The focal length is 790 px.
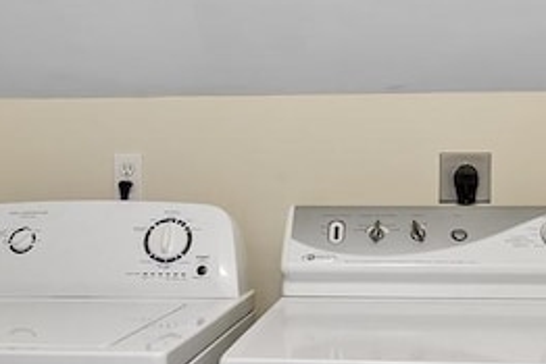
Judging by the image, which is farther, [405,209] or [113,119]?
[113,119]

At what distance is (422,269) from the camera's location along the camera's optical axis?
1467mm

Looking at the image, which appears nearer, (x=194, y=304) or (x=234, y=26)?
(x=194, y=304)

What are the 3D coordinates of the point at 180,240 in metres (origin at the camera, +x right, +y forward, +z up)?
(-0.17, 1.50, -0.11)

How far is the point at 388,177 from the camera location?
69.2 inches

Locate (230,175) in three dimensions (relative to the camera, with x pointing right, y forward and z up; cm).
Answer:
(-10, 181, 1)

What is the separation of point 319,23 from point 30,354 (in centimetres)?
95

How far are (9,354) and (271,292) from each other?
37.1 inches

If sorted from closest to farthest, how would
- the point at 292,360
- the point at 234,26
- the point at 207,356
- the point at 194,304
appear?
1. the point at 292,360
2. the point at 207,356
3. the point at 194,304
4. the point at 234,26

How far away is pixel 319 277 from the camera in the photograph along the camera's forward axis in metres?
1.50

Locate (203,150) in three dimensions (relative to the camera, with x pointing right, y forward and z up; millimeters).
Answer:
(-158, 1817, 72)

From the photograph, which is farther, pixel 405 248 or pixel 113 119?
pixel 113 119

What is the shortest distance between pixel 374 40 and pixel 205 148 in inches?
18.4

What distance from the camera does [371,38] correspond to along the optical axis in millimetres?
1614

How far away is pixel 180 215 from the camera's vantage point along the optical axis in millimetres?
1538

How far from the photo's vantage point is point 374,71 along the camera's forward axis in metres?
1.69

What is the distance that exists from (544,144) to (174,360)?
111 centimetres

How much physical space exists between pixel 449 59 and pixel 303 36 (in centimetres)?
31

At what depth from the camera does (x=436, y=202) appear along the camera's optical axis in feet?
5.72

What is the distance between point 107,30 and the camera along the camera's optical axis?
166 centimetres

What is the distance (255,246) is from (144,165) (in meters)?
0.32

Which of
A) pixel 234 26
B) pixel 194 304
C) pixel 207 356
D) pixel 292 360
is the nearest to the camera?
pixel 292 360

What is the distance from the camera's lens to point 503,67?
165 centimetres
